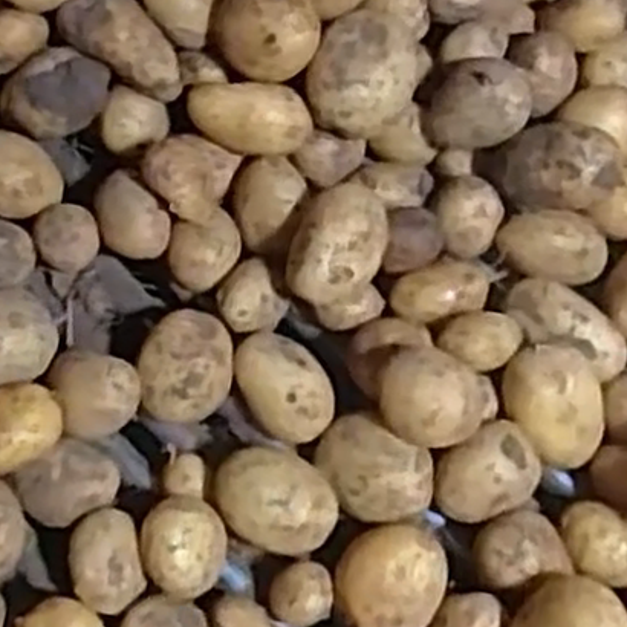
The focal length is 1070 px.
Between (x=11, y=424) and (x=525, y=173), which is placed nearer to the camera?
(x=11, y=424)

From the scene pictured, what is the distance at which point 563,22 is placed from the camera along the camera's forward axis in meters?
0.596

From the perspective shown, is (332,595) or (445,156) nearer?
(332,595)

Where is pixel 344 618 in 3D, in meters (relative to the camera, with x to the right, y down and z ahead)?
(0.014, 0.142, 0.537)

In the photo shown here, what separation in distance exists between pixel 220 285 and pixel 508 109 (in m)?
0.176

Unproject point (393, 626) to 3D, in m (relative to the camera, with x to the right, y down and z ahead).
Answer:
(0.035, 0.139, 0.515)

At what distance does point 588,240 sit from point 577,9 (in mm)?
130

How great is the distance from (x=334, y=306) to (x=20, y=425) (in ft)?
0.541

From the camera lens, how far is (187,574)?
1.653 ft

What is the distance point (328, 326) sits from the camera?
56.8 centimetres

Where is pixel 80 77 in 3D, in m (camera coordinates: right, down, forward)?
(-0.124, -0.126, 0.556)

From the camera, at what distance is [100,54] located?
0.556m

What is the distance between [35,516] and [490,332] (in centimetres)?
23.8

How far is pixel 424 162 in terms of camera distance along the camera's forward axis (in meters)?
0.599

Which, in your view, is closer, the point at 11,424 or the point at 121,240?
the point at 11,424

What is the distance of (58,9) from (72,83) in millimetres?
44

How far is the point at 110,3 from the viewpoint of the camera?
553mm

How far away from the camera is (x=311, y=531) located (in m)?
0.522

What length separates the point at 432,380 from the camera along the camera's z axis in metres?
0.514

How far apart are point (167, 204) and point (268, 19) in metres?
0.108

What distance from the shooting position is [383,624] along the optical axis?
51.4 centimetres
